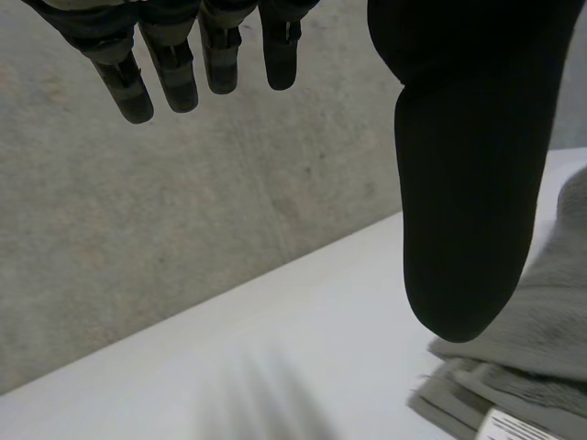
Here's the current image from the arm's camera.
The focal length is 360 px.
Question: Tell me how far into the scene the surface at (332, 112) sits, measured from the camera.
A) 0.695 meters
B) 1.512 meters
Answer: A) 0.695 meters

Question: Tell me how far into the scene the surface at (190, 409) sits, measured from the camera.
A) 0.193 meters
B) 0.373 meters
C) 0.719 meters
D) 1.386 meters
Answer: B) 0.373 meters

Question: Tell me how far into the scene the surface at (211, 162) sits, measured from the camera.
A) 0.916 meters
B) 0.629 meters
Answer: B) 0.629 meters

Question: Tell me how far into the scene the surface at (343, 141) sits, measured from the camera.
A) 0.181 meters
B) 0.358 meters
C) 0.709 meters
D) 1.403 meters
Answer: C) 0.709 meters

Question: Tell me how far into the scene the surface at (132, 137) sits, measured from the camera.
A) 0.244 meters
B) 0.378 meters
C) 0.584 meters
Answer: C) 0.584 meters

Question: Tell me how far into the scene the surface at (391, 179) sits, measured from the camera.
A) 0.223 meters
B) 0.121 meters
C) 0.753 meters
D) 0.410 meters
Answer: C) 0.753 meters

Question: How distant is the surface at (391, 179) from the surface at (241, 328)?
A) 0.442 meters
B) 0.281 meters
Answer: A) 0.442 meters

